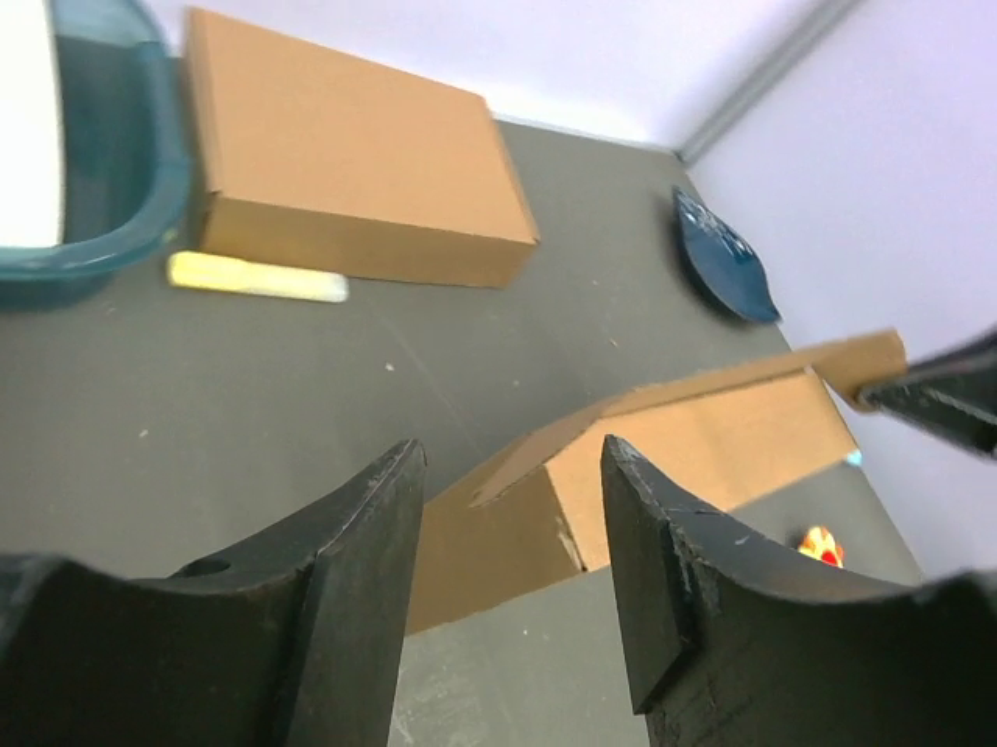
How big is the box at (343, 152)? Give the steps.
Actual size ≈ 26.2 cm
Edge pixels: (197, 130), (515, 179)
Apparent size = √((515 - 197)² + (179 - 130)²) = 322 px
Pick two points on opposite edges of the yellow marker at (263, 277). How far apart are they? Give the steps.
Actual size ≈ 11.9 cm
Edge pixels: (168, 266), (347, 287)
Apparent size = √((347 - 168)² + (287 - 266)²) = 180 px
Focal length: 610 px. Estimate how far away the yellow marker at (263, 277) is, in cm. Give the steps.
Distance from the camera = focal length · actual size / apparent size = 610 · 11.9 / 180 = 40.3 cm
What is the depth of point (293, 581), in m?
0.066
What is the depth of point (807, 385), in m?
0.395
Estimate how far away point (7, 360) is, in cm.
32.7
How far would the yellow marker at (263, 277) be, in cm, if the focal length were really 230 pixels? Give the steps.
Distance from the camera = focal length · actual size / apparent size = 230 · 11.9 / 180 = 15.2 cm
